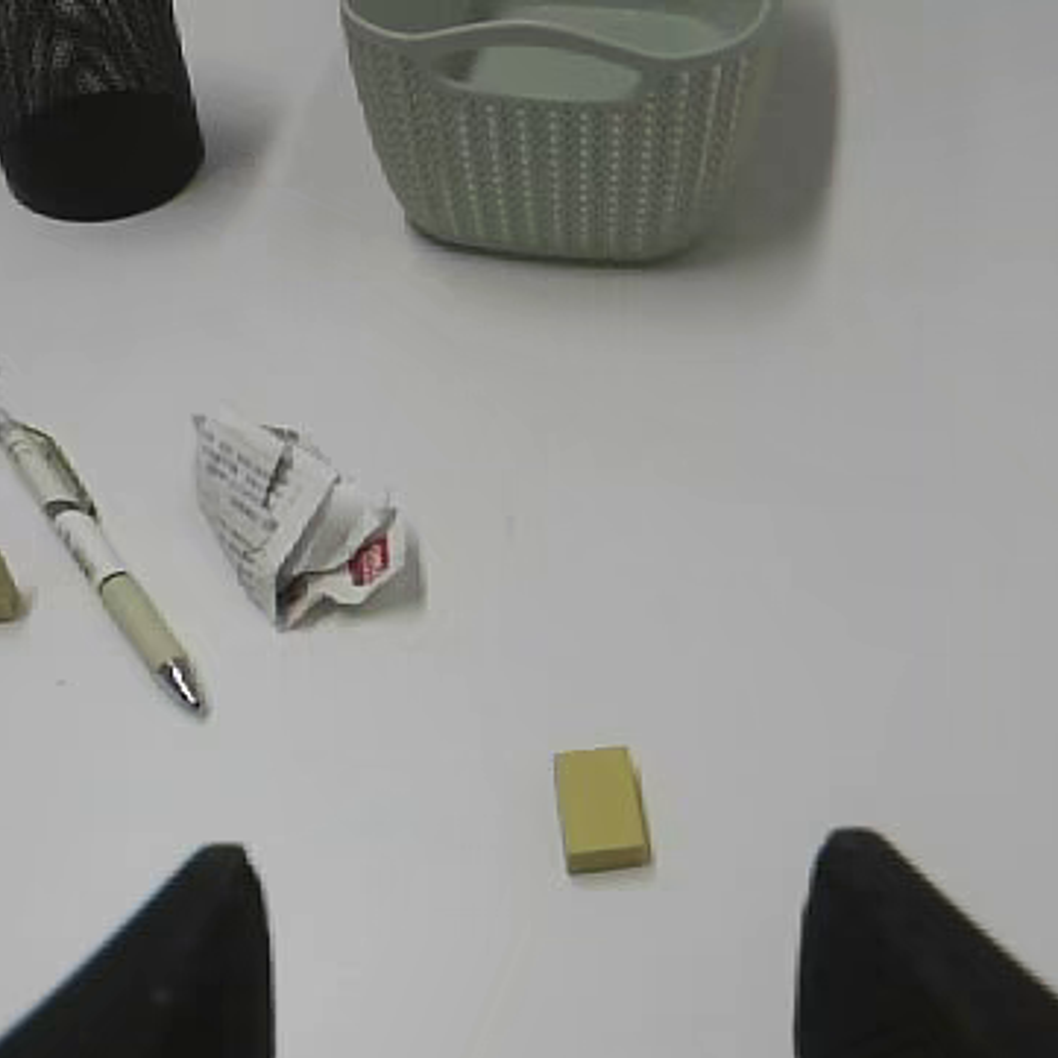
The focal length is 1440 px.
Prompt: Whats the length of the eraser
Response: 3.4 centimeters or so.

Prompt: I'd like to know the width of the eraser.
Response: About 2.3 centimeters across.

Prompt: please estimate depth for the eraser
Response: It's about 37.6 centimeters away.

